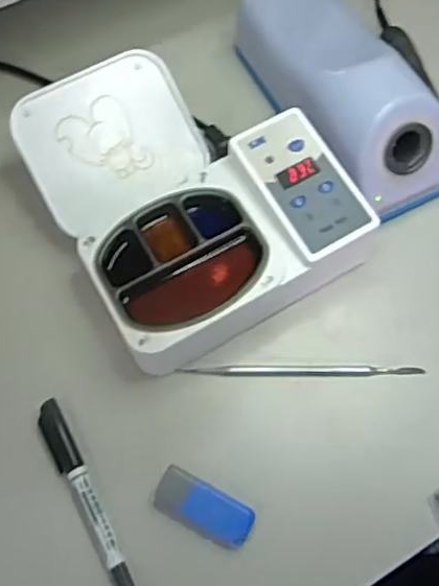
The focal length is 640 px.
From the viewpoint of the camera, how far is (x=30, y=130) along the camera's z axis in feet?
1.488

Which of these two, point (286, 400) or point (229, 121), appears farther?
point (229, 121)

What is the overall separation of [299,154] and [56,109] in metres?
0.183

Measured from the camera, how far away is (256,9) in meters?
0.500

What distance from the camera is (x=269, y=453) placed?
46.1 centimetres

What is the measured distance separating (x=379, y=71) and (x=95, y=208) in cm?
22.9

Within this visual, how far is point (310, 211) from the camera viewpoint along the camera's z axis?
1.424 ft

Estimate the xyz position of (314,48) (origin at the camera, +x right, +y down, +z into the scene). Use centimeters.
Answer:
(7.2, -18.8, 46.9)

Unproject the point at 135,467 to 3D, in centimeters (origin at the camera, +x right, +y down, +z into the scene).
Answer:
(-5.6, 11.5, 44.1)

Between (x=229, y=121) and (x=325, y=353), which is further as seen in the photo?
(x=229, y=121)

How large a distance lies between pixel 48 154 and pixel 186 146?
0.335 ft

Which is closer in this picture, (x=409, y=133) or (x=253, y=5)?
(x=409, y=133)

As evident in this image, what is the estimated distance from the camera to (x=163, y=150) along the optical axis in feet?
1.558

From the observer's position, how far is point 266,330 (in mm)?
465

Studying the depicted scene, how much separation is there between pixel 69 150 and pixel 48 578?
0.315m

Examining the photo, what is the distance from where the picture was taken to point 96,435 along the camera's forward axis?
1.437 feet

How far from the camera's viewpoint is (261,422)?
46.1 centimetres

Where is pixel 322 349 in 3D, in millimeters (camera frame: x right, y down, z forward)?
(74, 39, 465)

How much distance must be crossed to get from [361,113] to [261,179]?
0.087 metres

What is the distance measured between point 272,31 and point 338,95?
3.36 inches

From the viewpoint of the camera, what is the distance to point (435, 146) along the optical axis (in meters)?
0.457
